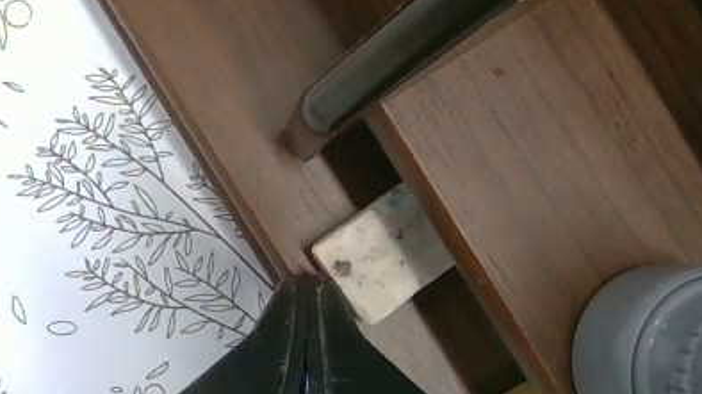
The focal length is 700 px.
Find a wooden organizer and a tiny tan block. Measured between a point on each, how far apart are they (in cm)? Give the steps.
Wooden organizer: pixel (653, 111), depth ≈ 12.2 cm
Tiny tan block: pixel (387, 254), depth ≈ 14.3 cm
Difference across the image ≈ 5.2 cm
Depth difference = 14.3 − 12.2 = 2.1 cm
Distance = √(difference across the image² + depth difference²) = √(5.2² + 2.1²) = 5.6 cm
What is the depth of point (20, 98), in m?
0.189
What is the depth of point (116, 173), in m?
0.192
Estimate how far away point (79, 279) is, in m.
0.188
